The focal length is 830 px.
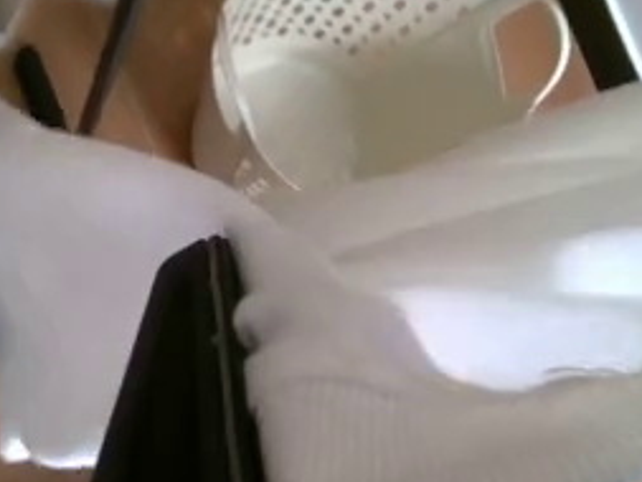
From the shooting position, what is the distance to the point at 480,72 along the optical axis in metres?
1.199

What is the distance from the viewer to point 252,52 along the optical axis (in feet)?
4.240

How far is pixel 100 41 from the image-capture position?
4.116 feet

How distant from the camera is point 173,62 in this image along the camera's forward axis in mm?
1295

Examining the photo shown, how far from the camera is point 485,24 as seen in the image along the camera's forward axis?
1167 mm

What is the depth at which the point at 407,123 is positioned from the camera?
1313 millimetres

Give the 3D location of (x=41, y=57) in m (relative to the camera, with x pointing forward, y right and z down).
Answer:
(1.213, -0.422, -0.280)

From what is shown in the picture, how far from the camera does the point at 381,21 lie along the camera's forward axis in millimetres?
1256

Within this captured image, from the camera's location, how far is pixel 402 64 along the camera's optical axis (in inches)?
51.23

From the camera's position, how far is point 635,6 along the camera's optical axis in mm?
1520
